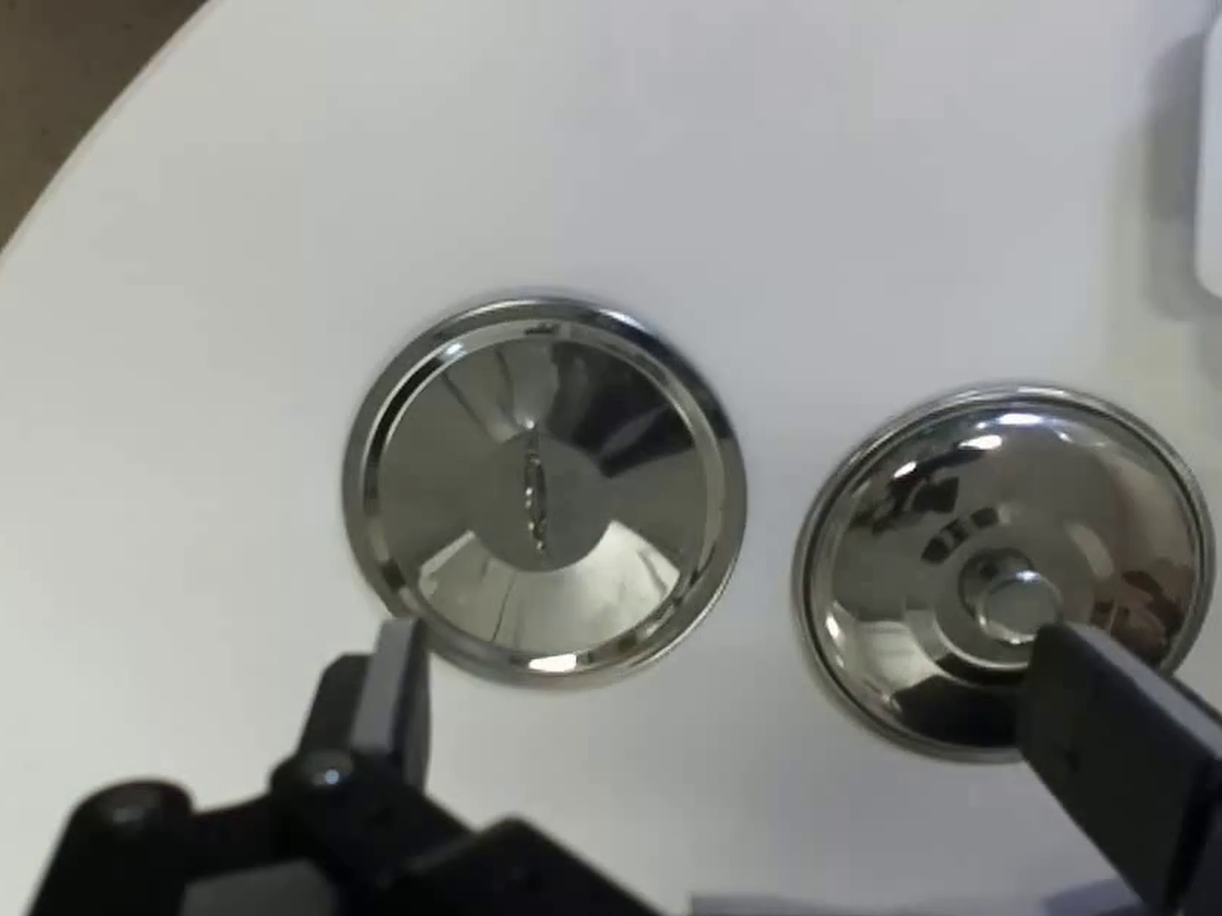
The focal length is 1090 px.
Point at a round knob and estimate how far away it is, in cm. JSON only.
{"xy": [1019, 603], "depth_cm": 26.8}
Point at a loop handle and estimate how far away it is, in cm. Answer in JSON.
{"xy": [535, 496], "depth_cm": 27.8}
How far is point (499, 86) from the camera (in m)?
0.252
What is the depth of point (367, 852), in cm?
10.2
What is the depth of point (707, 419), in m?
0.266
